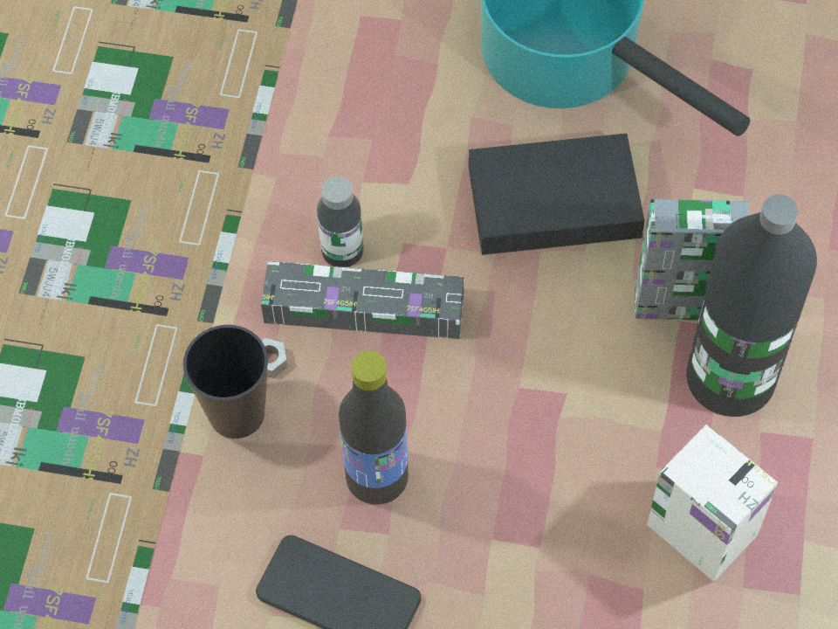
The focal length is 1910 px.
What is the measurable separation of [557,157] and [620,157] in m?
0.06

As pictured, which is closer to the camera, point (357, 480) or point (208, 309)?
point (357, 480)

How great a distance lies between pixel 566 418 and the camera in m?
1.85

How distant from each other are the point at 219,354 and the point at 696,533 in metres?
0.48

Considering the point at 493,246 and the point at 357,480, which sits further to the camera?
the point at 493,246

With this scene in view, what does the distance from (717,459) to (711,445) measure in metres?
0.01

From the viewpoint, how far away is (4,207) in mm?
2804

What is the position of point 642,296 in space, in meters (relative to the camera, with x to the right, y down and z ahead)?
(0.218, -0.017, 1.862)

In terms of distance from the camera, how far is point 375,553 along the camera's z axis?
1787 millimetres

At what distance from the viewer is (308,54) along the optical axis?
2.06 m

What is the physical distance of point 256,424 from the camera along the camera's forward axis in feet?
6.01

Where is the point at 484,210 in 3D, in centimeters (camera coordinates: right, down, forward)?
(6.6, -10.4, 192.4)

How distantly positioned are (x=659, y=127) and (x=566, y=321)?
253mm

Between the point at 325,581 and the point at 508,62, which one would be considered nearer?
the point at 325,581

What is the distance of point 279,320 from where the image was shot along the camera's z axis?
1.90m

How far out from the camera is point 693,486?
168.0 centimetres

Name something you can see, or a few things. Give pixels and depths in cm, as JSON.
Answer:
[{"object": "box", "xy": [555, 194], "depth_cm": 193.2}, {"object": "phone", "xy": [334, 590], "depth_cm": 176.2}]

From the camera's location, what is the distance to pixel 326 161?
1996 millimetres
